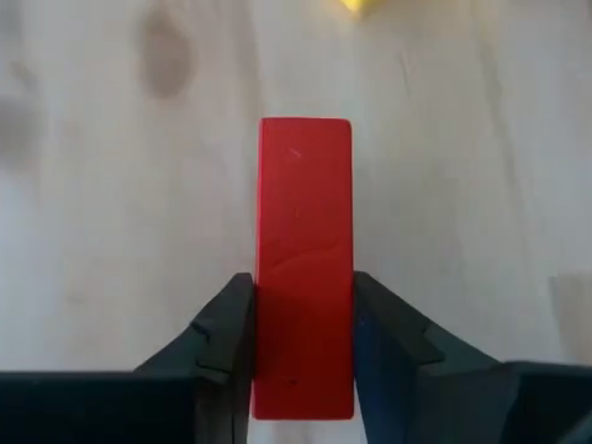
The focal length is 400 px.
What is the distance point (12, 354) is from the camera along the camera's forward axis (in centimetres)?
11.8

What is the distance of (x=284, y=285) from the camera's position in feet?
0.299

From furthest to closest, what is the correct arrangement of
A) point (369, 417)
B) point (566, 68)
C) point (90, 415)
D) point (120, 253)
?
point (566, 68) > point (120, 253) > point (369, 417) > point (90, 415)

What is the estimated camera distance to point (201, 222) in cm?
13.1

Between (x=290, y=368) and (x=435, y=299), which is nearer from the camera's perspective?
(x=290, y=368)

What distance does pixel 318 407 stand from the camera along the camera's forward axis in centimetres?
8.8

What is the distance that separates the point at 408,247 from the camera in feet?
0.448

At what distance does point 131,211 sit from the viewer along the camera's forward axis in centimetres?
12.9

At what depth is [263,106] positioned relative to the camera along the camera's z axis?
0.462 ft

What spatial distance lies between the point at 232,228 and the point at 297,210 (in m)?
0.043

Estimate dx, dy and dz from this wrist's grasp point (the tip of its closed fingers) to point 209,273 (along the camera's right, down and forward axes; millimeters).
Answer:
(-30, -3, 19)

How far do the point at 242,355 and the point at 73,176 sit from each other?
0.323 ft

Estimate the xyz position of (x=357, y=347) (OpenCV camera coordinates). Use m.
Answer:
(0.013, 0.028, 0.089)

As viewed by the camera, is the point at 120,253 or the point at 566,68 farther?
the point at 566,68

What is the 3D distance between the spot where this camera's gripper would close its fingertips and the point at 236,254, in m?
0.031

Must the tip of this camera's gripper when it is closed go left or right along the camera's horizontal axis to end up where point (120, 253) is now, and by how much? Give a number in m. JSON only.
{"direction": "left", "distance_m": 0.059}

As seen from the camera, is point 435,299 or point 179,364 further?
point 435,299

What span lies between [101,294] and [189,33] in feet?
0.318

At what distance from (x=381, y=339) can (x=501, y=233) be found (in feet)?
0.282

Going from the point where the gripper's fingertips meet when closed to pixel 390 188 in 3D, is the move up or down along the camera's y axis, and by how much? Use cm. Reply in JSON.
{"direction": "up", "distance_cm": 3.2}

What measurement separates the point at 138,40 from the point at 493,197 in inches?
5.42

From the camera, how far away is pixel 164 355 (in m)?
0.062

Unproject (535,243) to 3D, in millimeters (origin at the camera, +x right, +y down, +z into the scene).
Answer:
(81, 7, 141)

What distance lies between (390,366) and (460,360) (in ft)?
0.040

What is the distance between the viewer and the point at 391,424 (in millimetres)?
73

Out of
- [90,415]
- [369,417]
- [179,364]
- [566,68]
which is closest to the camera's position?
[90,415]

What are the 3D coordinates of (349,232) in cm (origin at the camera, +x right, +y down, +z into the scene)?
(1.2, 0.2, 9.5)
